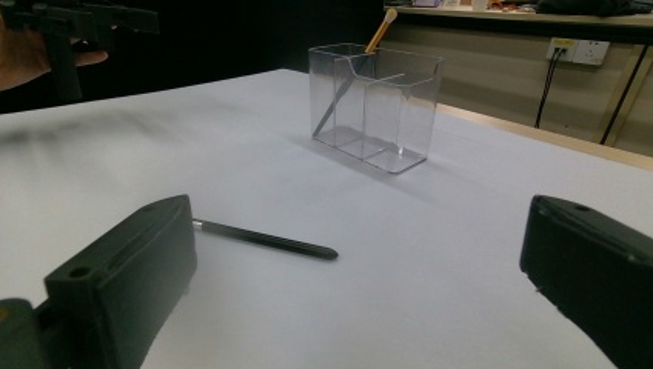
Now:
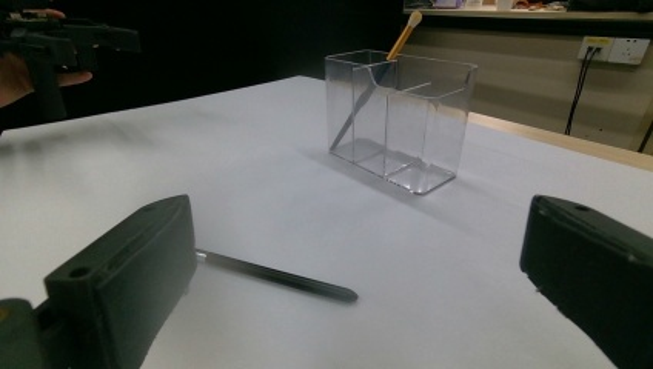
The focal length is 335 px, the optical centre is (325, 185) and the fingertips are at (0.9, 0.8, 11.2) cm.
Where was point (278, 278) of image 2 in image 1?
[265, 241]
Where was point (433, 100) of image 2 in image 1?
[405, 91]
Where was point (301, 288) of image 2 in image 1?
[285, 248]
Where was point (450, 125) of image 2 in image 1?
[421, 113]
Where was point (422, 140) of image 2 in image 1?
[396, 127]
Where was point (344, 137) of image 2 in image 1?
[326, 124]
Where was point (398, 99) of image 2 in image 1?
[374, 88]
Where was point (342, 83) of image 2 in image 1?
[324, 73]
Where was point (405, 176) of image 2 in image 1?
[381, 158]
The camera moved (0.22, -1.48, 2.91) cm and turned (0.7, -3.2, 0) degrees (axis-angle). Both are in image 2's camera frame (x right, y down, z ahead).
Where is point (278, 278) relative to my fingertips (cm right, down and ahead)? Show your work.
In image 1: (265, 241)
Lens distortion: small
Corrected for the turn = (265, 241) rotated by (-0.7, 3.2, 0) degrees = (284, 245)
Disparity in y = 245 - 278 = -33 px
Pixels from centre = 245 - 185 = 60 px
Depth = (focal length × move down - pixels from centre × move ahead) / disparity = (335 × (-1.48) - 60 × 2.91) / (-33) = (-495.8 - 174.6) / (-33) = -670.4 / (-33) = 20.3 cm
Right of the camera = (x - centre x) × depth / focal length = (278 - 325) × 20.3 / 335 = -2.8 cm
Down from the camera = (y - centre y) × depth / focal length = (278 - 185) × 20.3 / 335 = 5.6 cm
From the fingertips = (right, down, depth) - fingertips = (-2.8, 5.6, 20.3) - (0.9, 0.8, 11.2) = (-3.7, 4.8, 9.1) cm
Between the fingers? no
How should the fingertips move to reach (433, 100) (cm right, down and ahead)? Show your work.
In image 1: (405, 91)
Lens distortion: small
Corrected for the turn = (405, 91) rotated by (-0.7, 3.2, 0) degrees = (425, 94)
Disparity in x = 425 - 433 = -8 px, too small to triangulate
Depth by eye ≈ 24.6 cm
Right of the camera = (x - centre x) × depth / focal length = (433 - 325) × 24.6 / 335 = 7.9 cm
Down from the camera = (y - centre y) × depth / focal length = (100 - 185) × 24.6 / 335 = -6.2 cm
From the fingertips = (right, down, depth) - fingertips = (7.9, -6.2, 24.6) - (0.9, 0.8, 11.2) = (7.0, -7.0, 13.4) cm
Between the fingers? no
